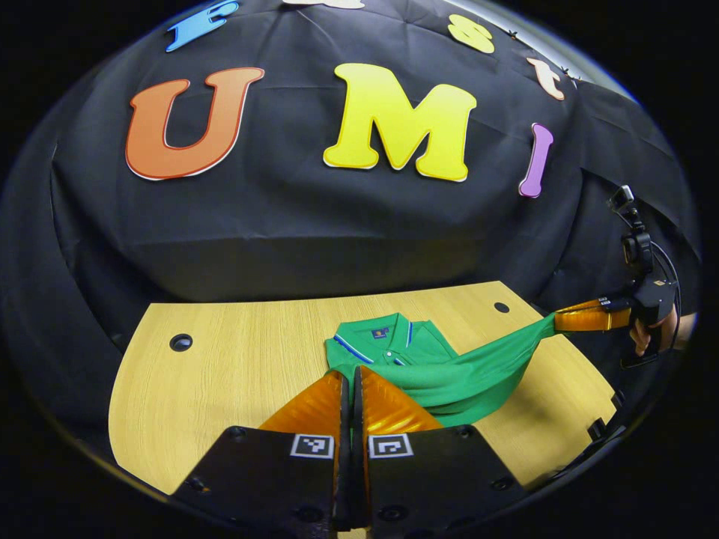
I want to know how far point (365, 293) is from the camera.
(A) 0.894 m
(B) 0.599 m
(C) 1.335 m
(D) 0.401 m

(B) 0.599 m

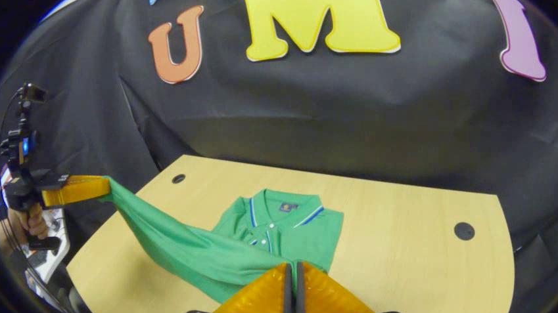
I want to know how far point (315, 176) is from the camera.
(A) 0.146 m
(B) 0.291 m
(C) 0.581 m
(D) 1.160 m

(C) 0.581 m

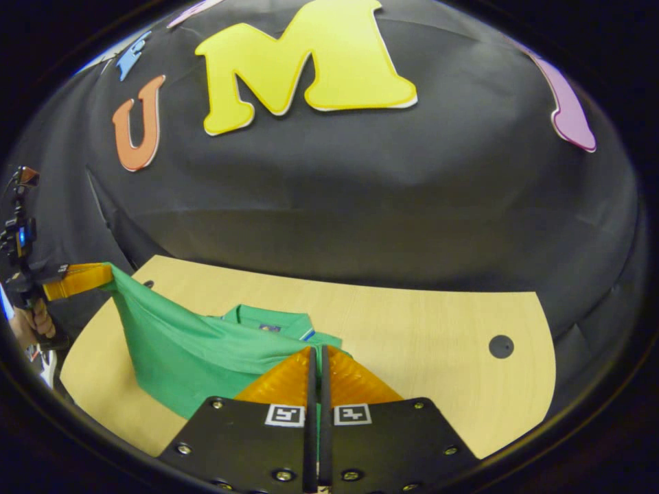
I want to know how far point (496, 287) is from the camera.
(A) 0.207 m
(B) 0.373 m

(B) 0.373 m

